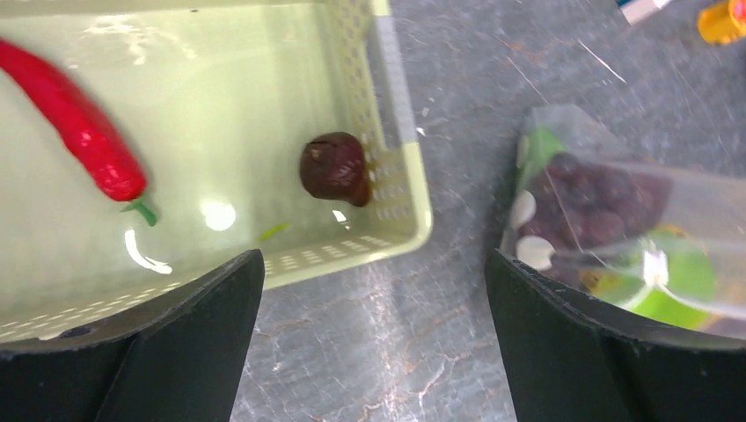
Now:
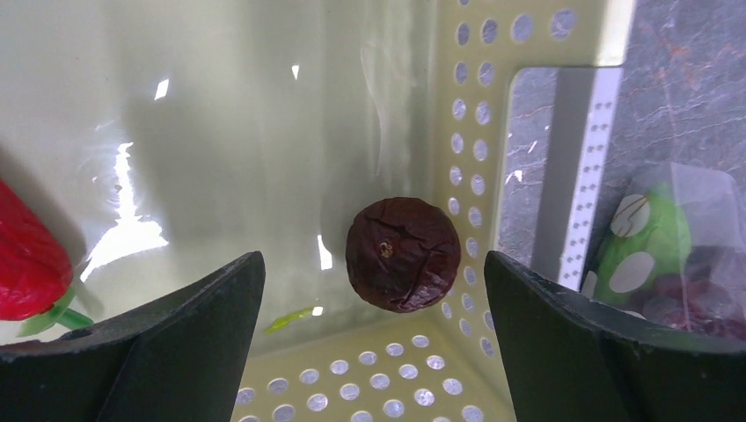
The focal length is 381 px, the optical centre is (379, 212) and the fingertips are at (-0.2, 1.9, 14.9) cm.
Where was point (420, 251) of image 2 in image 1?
[334, 149]
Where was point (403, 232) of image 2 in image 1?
[323, 142]
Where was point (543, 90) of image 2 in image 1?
[418, 77]
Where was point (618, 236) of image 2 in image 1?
[520, 167]
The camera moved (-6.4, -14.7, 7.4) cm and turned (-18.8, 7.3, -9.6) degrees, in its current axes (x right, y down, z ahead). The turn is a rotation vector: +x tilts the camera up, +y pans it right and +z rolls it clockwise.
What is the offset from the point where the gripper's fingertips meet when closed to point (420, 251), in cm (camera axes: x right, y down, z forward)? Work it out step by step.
In image 1: (334, 149)
Lens distortion: small
With the camera's turn undone = (334, 149) rotated by (18.8, -7.3, 9.6) degrees = (299, -8)
Parallax in y = -8 − 251 = -259 px
Pixels from centre = -8 − 212 = -220 px
Depth = (focal length × move down − pixels from centre × move ahead) / parallax = (381 × (-14.7) − (-220) × 7.4) / (-259) = (-5600.7 − (-1628)) / (-259) = -3972.7 / (-259) = 15.3 cm
Right of the camera = (x − centre x) × depth / focal length = (420 − 379) × 15.3 / 381 = 1.6 cm
Down from the camera = (y − centre y) × depth / focal length = (251 − 212) × 15.3 / 381 = 1.6 cm
Offset = (right, down, depth) − fingertips = (1.6, 1.6, 15.3) − (-0.2, 1.9, 14.9) = (1.8, -0.3, 0.4) cm
Between the fingers? yes
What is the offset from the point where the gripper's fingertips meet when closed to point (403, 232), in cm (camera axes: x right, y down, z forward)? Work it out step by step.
In image 1: (323, 142)
Lens distortion: small
With the camera's turn undone = (323, 142) rotated by (18.8, -7.3, 9.6) degrees = (287, -20)
Parallax in y = -20 − 232 = -252 px
Pixels from centre = -20 − 212 = -232 px
Depth = (focal length × move down − pixels from centre × move ahead) / parallax = (381 × (-14.7) − (-232) × 7.4) / (-252) = (-5600.7 − (-1716.8)) / (-252) = -3883.9 / (-252) = 15.4 cm
Right of the camera = (x − centre x) × depth / focal length = (403 − 379) × 15.4 / 381 = 1.0 cm
Down from the camera = (y − centre y) × depth / focal length = (232 − 212) × 15.4 / 381 = 0.8 cm
Offset = (right, down, depth) − fingertips = (1.0, 0.8, 15.4) − (-0.2, 1.9, 14.9) = (1.2, -1.1, 0.5) cm
Between the fingers? maybe
